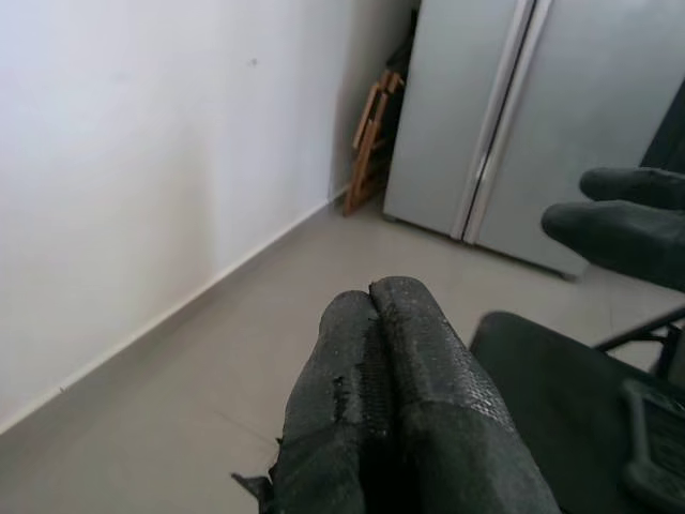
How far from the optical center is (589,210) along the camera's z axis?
0.566ft

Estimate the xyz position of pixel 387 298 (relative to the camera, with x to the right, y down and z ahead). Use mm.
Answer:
(8, 8, 84)

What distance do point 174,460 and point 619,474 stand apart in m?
0.74

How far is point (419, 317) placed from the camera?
74 millimetres

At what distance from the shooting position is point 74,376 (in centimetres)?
90.7

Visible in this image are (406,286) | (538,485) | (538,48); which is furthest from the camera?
(538,48)

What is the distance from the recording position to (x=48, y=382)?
2.823 feet

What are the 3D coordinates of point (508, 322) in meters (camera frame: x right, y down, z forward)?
(0.284, 0.119, 0.772)

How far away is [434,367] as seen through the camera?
6.5 centimetres

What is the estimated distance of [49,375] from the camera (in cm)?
85.6

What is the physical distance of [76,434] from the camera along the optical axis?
859 millimetres

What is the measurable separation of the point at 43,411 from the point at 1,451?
0.279 feet

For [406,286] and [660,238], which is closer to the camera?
[406,286]

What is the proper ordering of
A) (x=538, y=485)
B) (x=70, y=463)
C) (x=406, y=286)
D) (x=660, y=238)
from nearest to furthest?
(x=538, y=485), (x=406, y=286), (x=660, y=238), (x=70, y=463)

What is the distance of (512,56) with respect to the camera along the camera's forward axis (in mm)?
1397

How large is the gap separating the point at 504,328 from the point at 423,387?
2.477ft

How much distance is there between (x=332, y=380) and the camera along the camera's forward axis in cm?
6.7

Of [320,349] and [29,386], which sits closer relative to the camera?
[320,349]

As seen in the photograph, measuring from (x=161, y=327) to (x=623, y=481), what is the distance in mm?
969

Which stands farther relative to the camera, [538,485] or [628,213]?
[628,213]

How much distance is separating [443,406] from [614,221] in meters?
0.14

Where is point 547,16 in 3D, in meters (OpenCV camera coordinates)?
(0.603, -0.722, 1.319)

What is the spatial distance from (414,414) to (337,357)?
0.050 ft
